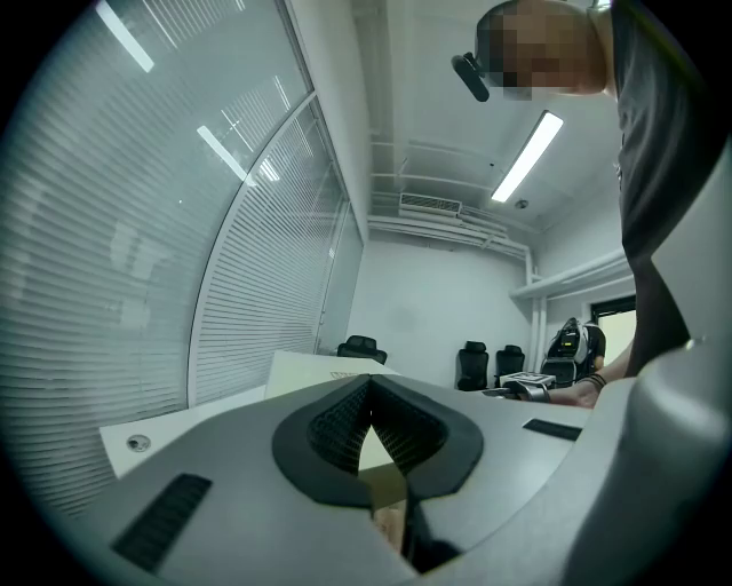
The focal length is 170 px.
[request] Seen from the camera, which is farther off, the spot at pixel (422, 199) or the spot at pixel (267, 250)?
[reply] The spot at pixel (422, 199).
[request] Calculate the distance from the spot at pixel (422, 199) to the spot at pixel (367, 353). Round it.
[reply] 2.1m.
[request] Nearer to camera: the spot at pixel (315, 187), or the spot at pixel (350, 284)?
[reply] The spot at pixel (315, 187).
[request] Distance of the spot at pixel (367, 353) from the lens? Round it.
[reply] 1.6m.
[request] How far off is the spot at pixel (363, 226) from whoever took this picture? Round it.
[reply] 2.4m.
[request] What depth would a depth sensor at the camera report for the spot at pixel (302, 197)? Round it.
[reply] 0.9m.
